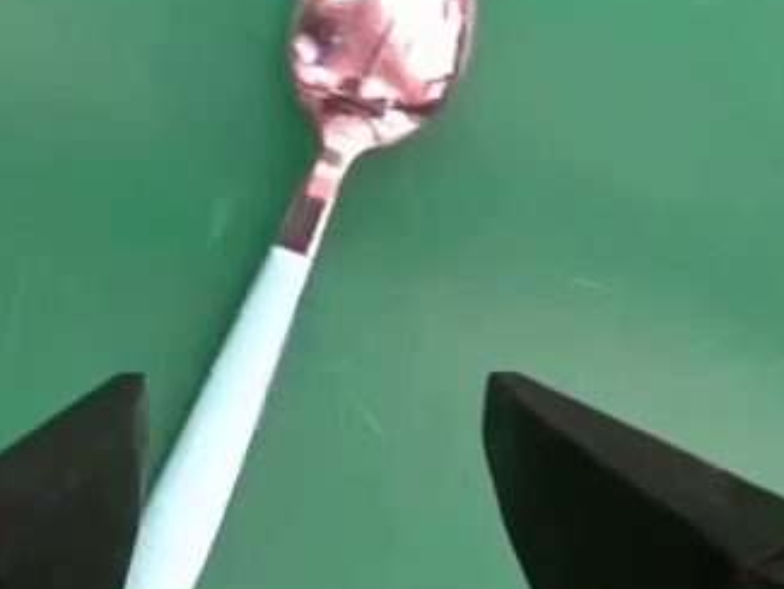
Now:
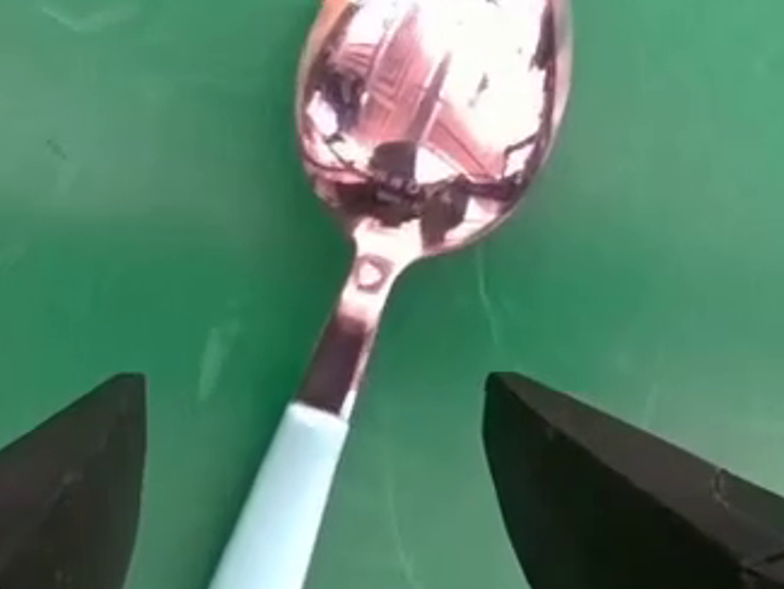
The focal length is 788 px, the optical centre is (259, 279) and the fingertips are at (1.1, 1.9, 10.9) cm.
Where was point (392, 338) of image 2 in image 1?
[344, 205]
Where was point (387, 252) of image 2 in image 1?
[343, 146]
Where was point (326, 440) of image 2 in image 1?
[294, 274]
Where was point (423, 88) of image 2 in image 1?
[376, 36]
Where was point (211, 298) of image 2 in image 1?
[220, 171]
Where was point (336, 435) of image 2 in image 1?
[302, 270]
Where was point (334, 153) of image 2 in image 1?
[312, 75]
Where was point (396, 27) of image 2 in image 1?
out of view
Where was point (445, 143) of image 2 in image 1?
[387, 74]
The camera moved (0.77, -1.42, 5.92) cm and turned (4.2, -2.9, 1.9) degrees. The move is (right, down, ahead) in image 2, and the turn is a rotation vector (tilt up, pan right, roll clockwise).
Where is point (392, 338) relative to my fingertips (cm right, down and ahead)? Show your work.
Same point in image 1: (344, 205)
Lens distortion: small
Corrected for the turn = (344, 205) rotated by (-4.2, 2.9, -1.9) degrees = (383, 259)
Disparity in y = 259 − 338 = -79 px
Pixels from centre = 259 − 279 = -20 px
Depth = (focal length × move down − pixels from centre × move ahead) ÷ disparity = (788 × (-1.42) − (-20) × 5.92) ÷ (-79) = (-1118.96 − (-118.4)) ÷ (-79) = -1000.56 ÷ (-79) = 12.7 cm
Right of the camera = (x − centre x) × depth ÷ focal length = (392 − 259) × 12.7 ÷ 788 = 2.1 cm
Down from the camera = (y − centre y) × depth ÷ focal length = (338 − 279) × 12.7 ÷ 788 = 1.0 cm
From the fingertips = (right, down, depth) − fingertips = (2.1, 1.0, 12.7) − (1.1, 1.9, 10.9) = (1.0, -0.9, 1.8) cm
If I closed now, would that point be between the fingertips? no
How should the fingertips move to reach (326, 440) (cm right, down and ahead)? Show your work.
Same point in image 1: (294, 274)
Lens distortion: small
Corrected for the turn = (294, 274) rotated by (-4.2, 2.9, -1.9) degrees = (335, 330)
Disparity in y = 330 − 440 = -110 px
Pixels from centre = 330 − 279 = 51 px
Depth = (focal length × move down − pixels from centre × move ahead) ÷ disparity = (788 × (-1.42) − 51 × 5.92) ÷ (-110) = (-1118.96 − 301.92) ÷ (-110) = -1420.88 ÷ (-110) = 12.9 cm
Right of the camera = (x − centre x) × depth ÷ focal length = (326 − 259) × 12.9 ÷ 788 = 1.1 cm
Down from the camera = (y − centre y) × depth ÷ focal length = (440 − 279) × 12.9 ÷ 788 = 2.6 cm
From the fingertips = (right, down, depth) − fingertips = (1.1, 2.6, 12.9) − (1.1, 1.9, 10.9) = (0.0, 0.7, 2.0) cm
If I closed now, would that point be between the fingertips? no
